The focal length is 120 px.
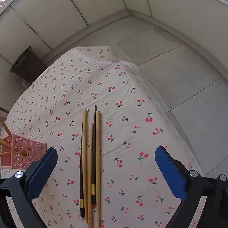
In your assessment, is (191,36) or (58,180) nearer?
(58,180)

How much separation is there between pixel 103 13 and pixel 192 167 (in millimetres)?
1197

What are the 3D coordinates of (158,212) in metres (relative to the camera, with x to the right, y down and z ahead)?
(0.073, 0.155, 0.136)

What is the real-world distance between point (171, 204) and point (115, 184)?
101 mm

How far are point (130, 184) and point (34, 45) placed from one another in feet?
3.955

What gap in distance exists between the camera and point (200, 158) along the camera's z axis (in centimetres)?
34.2

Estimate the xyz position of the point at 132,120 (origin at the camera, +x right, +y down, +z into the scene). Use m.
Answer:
(0.033, 0.011, 0.217)

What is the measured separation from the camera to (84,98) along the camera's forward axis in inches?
10.90

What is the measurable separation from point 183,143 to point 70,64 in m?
0.375

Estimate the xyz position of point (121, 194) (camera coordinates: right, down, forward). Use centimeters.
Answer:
(1.4, 13.3, 17.0)

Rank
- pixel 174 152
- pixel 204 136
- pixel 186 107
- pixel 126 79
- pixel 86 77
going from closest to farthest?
pixel 174 152, pixel 126 79, pixel 86 77, pixel 204 136, pixel 186 107

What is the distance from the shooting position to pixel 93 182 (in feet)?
0.619

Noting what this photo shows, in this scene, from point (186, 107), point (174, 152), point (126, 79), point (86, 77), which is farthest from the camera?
point (186, 107)

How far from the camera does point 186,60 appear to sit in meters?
0.512

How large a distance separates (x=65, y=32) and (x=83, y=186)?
1.133 meters

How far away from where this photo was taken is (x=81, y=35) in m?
0.926

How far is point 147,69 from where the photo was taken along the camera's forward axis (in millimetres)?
573

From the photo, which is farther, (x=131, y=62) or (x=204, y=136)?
(x=131, y=62)

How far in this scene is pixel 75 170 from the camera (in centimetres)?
21.3

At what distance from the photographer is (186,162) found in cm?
15.6

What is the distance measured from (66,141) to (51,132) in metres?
0.063

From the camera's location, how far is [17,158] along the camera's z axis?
0.167 metres
